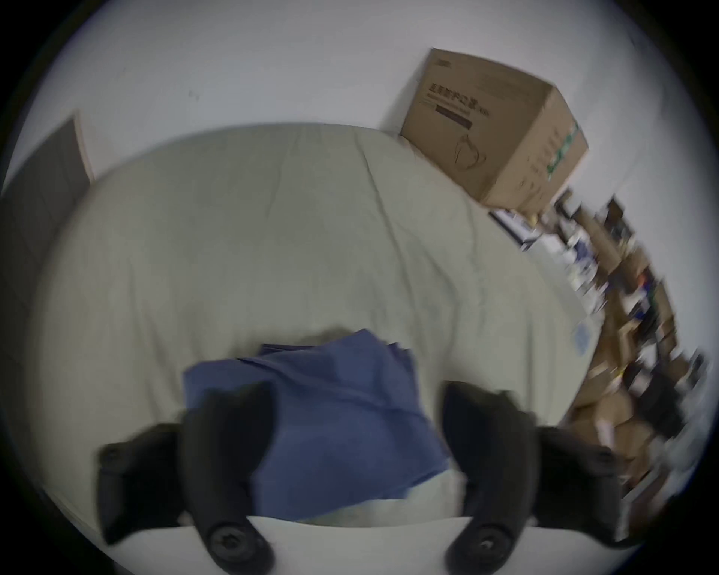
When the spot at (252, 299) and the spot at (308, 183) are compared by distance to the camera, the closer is the spot at (252, 299).
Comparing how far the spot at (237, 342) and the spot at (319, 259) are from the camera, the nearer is the spot at (237, 342).
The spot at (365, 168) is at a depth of 51.3 cm.
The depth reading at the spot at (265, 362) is 19.8 cm.
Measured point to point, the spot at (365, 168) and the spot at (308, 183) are 18.6 cm apart.
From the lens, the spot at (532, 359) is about 29.7 cm away.
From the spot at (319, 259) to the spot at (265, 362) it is 16.6 cm.
